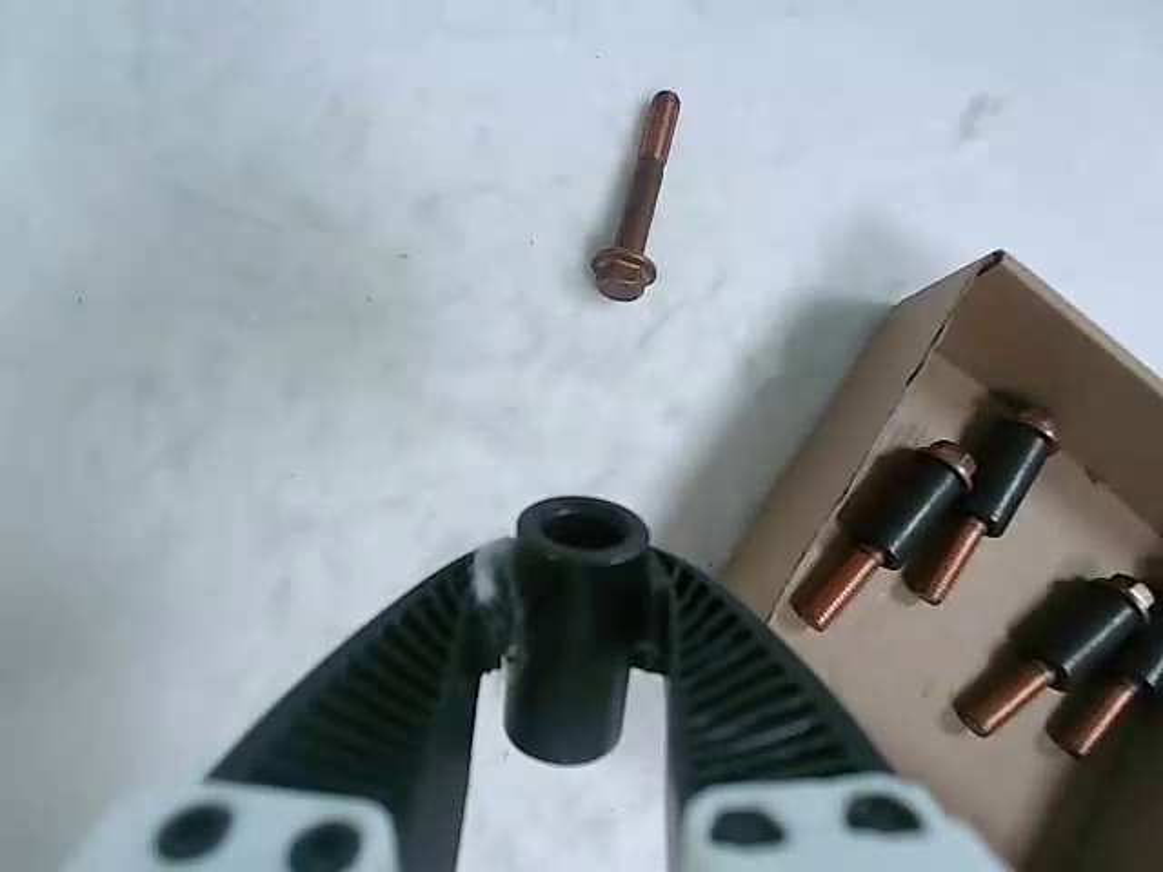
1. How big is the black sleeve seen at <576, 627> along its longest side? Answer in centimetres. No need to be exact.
4
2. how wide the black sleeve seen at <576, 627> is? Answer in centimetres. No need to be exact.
2
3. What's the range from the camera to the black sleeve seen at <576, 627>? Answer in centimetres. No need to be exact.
12
